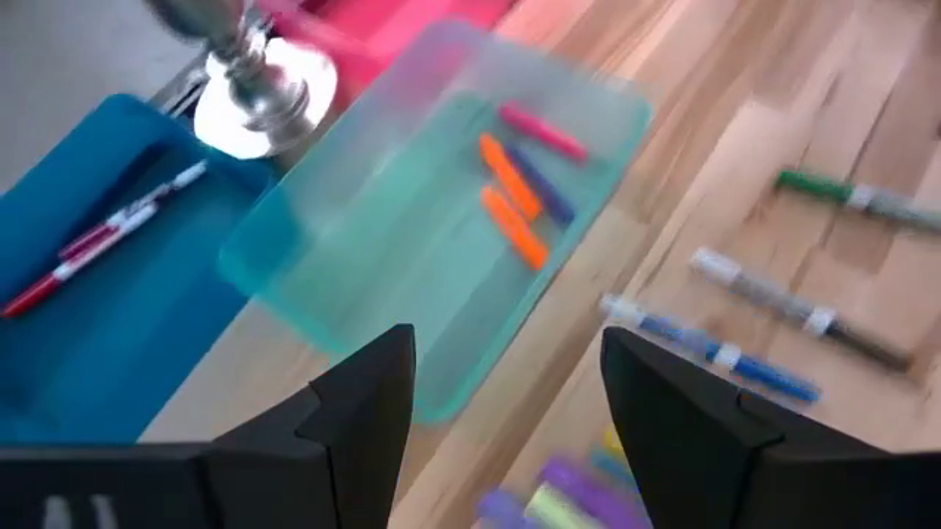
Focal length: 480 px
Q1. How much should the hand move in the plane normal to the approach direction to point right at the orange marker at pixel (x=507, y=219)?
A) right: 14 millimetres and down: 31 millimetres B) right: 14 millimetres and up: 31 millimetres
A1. A) right: 14 millimetres and down: 31 millimetres

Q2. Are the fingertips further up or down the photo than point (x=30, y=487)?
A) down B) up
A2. B) up

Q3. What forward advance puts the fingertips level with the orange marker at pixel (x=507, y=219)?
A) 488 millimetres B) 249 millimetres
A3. B) 249 millimetres

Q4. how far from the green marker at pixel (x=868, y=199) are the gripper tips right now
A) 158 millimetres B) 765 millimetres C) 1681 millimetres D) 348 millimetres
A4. D) 348 millimetres

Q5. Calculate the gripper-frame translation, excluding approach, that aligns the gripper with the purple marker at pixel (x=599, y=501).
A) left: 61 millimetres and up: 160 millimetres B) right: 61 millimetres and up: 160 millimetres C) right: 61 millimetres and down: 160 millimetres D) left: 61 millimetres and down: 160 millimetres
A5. C) right: 61 millimetres and down: 160 millimetres

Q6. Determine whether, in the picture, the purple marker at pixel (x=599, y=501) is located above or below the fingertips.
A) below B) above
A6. A) below

